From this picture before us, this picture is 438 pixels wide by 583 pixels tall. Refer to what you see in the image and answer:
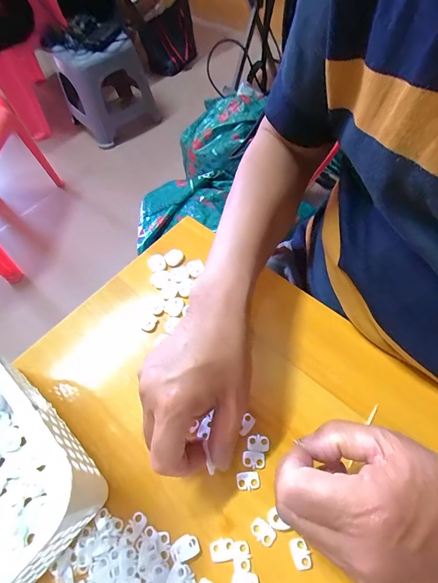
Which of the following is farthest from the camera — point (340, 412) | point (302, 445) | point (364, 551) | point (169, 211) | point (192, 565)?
point (169, 211)

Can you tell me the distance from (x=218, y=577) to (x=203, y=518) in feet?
0.125

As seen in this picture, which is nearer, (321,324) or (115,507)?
(115,507)

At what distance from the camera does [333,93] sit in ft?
0.814

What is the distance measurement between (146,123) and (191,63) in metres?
0.381

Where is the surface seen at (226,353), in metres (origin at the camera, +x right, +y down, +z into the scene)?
(0.005, 0.045, 0.235)

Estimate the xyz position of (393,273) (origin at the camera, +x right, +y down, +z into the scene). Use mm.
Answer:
(151, -16, 278)

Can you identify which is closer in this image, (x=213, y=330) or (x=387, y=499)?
(x=387, y=499)

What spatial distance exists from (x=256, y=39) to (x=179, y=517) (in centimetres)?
160.2

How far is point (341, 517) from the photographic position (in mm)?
167

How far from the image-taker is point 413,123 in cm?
19.8

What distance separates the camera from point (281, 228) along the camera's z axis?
320 millimetres

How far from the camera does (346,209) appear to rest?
1.012 feet

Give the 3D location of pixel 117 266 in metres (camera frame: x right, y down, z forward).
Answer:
(-0.406, -0.102, 1.290)

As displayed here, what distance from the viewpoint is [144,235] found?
29.84 inches

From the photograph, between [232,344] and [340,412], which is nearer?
[232,344]

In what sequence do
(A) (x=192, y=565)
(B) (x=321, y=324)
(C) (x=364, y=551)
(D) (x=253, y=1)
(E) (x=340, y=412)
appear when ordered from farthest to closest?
(D) (x=253, y=1) > (B) (x=321, y=324) > (E) (x=340, y=412) > (A) (x=192, y=565) > (C) (x=364, y=551)

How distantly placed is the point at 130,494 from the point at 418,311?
286 millimetres

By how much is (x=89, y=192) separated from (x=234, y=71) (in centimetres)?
77.9

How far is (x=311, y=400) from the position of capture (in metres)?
0.305

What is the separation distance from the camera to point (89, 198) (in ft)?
3.907

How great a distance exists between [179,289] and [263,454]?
185 millimetres

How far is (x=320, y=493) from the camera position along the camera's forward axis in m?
0.173
